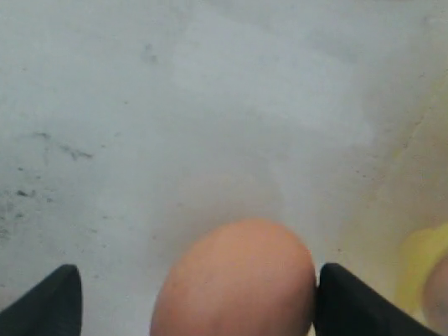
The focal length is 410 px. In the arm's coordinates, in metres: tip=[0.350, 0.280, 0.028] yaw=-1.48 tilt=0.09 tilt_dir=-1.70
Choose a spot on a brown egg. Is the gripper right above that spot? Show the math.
Brown egg: at (234, 307)
Spot straight below the gripper: (201, 292)
Offset right in the image ≈ 0.007 m
Offset up in the image ≈ 0.007 m (as if seen from straight overhead; perspective puts the point's pixel below the landing spot)
Image right, in the arm's axes = (cos(yaw), sin(yaw)) = (cos(-1.48), sin(-1.48)) = (0.091, -0.996)
Image up, in the arm's axes = (-sin(yaw), cos(yaw)) = (0.996, 0.091)
Move = offset right × image right + offset up × image up = 0.007 × (0.091, -0.996) + 0.007 × (0.996, 0.091) = (0.008, -0.006) m
Target = tip + move = (0.350, 0.280) + (0.008, -0.006) = (0.358, 0.274) m
Length of the move = √(0.008² + (-0.006)²) = 0.010 m
Lined up (within 0.02 m)? 0.010 < 0.02, so yes
